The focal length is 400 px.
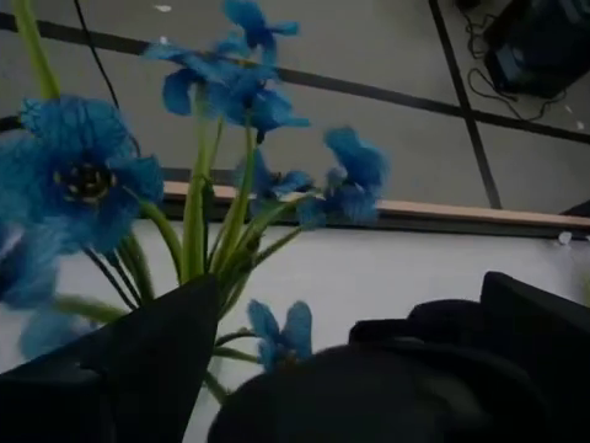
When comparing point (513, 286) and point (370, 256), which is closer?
point (513, 286)

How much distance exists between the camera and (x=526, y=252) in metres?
0.52

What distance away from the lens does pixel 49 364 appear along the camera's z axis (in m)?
0.06

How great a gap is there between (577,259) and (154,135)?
125.7 cm

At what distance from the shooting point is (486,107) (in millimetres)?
2130

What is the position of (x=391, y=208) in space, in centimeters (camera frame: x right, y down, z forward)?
(11.3, -1.5, 45.9)

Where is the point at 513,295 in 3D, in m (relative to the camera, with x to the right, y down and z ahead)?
(0.050, 0.017, 0.088)

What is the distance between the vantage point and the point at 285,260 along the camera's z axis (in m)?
0.39

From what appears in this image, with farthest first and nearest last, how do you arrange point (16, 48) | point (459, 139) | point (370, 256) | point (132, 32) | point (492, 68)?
point (492, 68) > point (459, 139) > point (132, 32) > point (16, 48) > point (370, 256)

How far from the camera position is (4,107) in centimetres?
124.6

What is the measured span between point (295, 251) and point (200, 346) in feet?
1.02

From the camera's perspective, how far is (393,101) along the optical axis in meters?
1.90

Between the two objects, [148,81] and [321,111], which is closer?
[148,81]

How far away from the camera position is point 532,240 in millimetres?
530

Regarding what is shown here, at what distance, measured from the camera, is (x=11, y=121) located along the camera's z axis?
123.6 cm

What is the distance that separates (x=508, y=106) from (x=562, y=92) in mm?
616

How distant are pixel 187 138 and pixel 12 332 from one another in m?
1.19

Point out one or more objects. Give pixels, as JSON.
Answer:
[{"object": "blue flowers", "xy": [82, 185]}]
